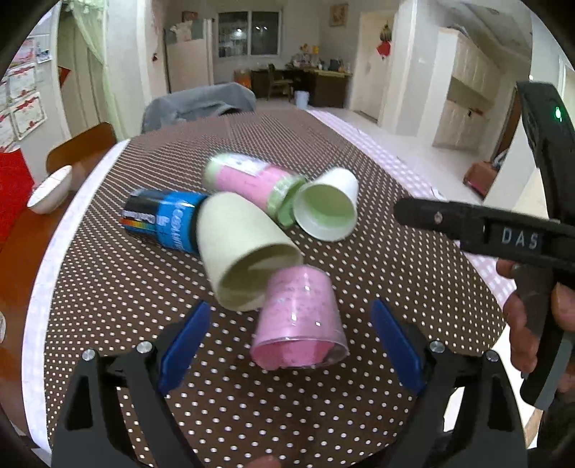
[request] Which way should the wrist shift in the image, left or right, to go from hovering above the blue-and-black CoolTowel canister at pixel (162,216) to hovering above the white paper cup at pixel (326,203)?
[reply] right
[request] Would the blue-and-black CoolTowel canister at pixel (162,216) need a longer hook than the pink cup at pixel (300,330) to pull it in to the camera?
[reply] yes
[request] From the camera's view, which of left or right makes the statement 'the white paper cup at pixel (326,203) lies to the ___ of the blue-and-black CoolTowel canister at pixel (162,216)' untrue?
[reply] left
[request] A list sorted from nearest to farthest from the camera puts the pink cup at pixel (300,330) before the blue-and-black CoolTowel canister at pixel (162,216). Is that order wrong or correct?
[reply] correct
